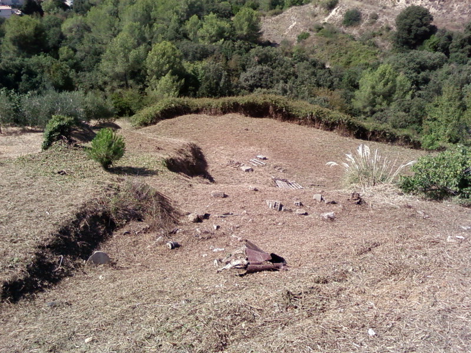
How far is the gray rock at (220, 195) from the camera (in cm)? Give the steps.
Opposite edges: (210, 194), (227, 195)
True size ≈ 28.9 cm
Size in the image = √((227 − 210)² + (195 − 194)²) = 17 px
Focal length ≈ 410 px
Depth = focal length × true size / size in the image = 410 × 28.9 / 17 = 697.0 cm
